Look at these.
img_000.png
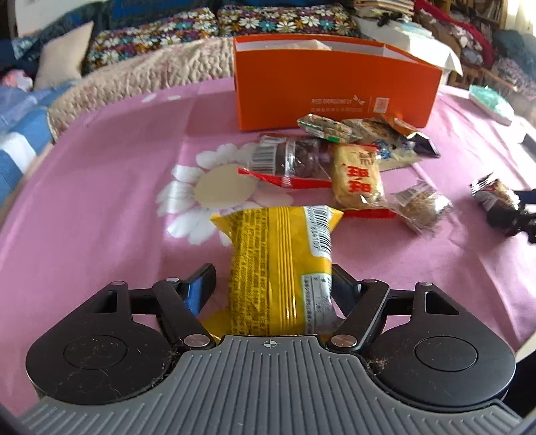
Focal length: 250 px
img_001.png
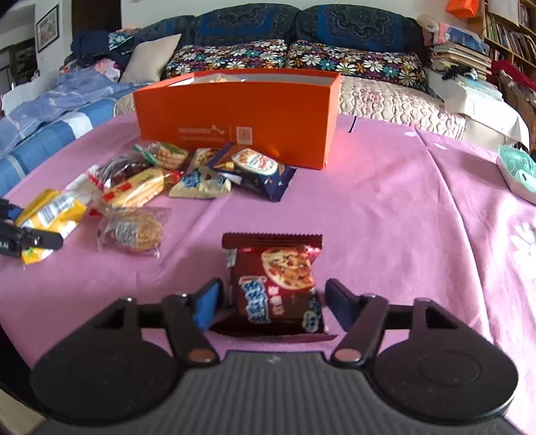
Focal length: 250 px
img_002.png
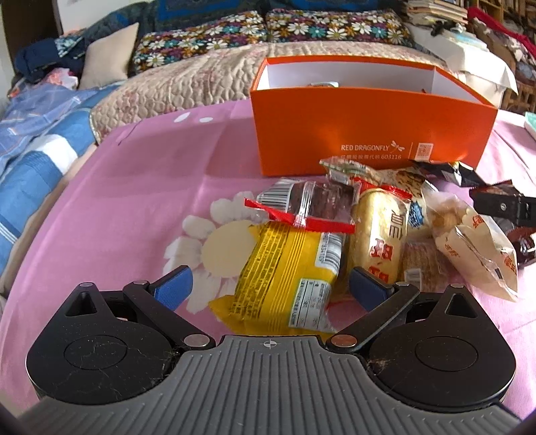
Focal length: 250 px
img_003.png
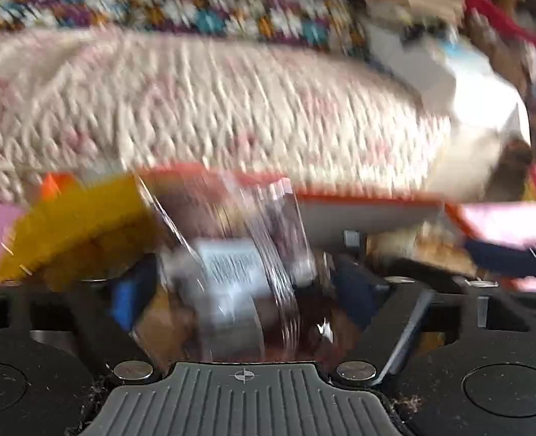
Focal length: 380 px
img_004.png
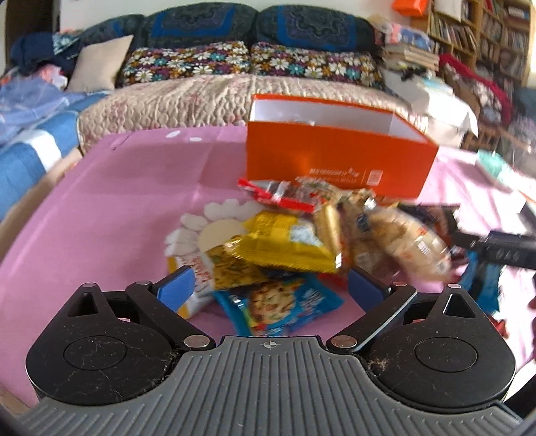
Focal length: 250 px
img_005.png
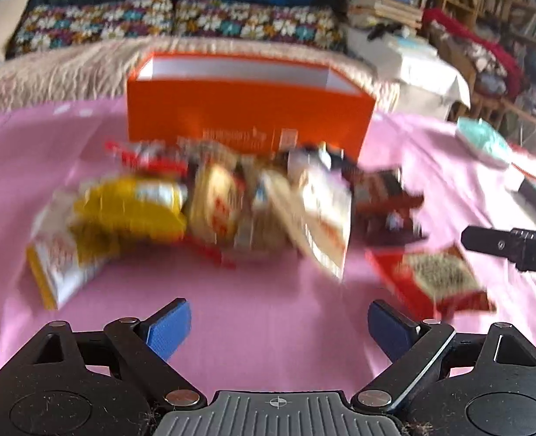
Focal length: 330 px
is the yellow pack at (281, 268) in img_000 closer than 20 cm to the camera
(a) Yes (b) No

(a)

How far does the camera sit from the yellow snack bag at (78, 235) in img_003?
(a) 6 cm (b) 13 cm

(b)

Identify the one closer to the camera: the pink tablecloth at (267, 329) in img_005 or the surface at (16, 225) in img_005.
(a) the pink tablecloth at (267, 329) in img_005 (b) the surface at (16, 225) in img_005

(a)

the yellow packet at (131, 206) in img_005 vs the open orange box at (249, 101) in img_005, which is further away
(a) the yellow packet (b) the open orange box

(b)

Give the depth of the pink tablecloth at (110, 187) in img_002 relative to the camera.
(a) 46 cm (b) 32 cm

(b)

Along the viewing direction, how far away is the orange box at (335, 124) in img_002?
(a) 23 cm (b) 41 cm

(a)

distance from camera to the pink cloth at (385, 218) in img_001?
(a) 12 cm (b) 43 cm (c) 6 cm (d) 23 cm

(d)

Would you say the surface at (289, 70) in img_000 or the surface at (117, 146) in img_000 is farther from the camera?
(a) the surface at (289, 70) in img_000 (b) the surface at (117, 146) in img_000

(b)

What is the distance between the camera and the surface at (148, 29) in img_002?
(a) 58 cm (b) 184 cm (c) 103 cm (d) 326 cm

(c)

